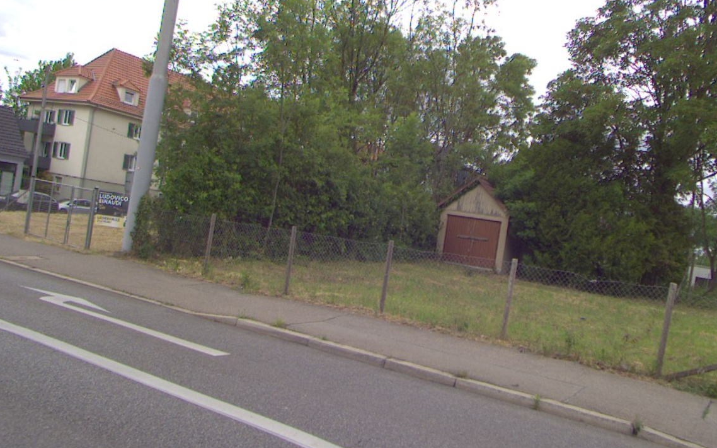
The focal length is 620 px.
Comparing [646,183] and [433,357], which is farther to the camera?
[646,183]

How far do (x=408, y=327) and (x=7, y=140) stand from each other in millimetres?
49886

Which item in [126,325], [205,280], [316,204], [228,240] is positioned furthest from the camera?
[316,204]

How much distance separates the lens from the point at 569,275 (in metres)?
24.7

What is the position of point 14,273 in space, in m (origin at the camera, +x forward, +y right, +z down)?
(11.68, -6.32, 0.88)

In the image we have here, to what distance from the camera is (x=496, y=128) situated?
1640 inches

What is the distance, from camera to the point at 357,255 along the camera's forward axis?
21.1 m

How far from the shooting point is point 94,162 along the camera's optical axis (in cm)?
5559

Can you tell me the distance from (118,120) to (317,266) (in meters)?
45.0

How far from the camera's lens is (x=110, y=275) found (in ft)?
41.4

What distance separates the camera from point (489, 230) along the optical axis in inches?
1031

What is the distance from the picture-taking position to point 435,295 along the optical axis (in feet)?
50.3

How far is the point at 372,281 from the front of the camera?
54.1ft

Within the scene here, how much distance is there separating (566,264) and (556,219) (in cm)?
175

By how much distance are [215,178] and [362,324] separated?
7.41m

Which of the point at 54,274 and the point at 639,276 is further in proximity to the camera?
the point at 639,276

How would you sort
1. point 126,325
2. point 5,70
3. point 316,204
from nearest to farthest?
point 126,325 < point 316,204 < point 5,70

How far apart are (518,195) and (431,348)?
17.9 m

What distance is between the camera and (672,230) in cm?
2446

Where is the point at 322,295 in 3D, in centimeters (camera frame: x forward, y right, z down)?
(1223, -71, 136)

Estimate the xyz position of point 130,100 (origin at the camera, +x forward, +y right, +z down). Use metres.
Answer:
(58.85, -21.04, -10.96)

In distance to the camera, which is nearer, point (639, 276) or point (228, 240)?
point (228, 240)

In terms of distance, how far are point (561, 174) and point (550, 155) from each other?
3.93 feet
